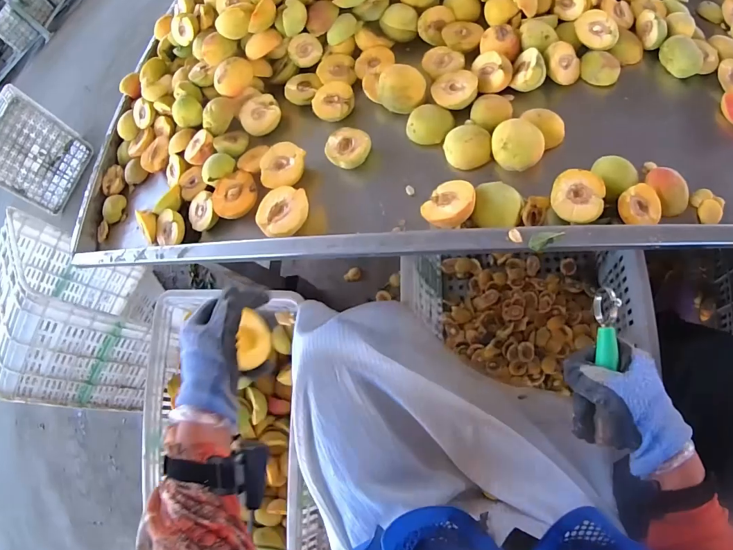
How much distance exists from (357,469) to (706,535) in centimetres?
34.5

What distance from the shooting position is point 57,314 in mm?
665

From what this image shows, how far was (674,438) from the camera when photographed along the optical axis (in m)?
0.26

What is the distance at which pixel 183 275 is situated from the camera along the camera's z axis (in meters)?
1.13

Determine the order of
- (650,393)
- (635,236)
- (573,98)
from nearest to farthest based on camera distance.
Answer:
(650,393)
(635,236)
(573,98)

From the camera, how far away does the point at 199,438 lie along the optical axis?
1.094 ft

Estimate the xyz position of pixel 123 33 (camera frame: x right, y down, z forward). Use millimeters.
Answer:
(-1591, -1476, 2052)

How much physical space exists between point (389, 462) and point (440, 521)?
3.79 inches

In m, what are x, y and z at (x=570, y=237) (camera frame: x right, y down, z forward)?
(0.195, -0.036, 0.377)

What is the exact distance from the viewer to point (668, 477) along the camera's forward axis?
0.26m

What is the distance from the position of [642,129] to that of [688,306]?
463mm

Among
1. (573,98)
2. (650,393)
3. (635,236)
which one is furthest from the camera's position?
(573,98)

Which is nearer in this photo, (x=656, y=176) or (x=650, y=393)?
(x=650, y=393)

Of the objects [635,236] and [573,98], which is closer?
[635,236]

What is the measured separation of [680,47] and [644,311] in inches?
14.82

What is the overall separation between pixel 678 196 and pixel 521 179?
0.640 feet

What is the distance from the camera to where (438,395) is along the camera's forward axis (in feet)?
1.38

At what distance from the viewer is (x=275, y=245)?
19.16 inches

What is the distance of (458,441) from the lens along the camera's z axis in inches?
16.15

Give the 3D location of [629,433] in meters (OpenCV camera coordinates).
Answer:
(0.211, 0.133, 0.284)

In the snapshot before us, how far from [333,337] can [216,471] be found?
0.19 metres

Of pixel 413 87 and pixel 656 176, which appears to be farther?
pixel 413 87

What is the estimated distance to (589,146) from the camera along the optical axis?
1.512 ft
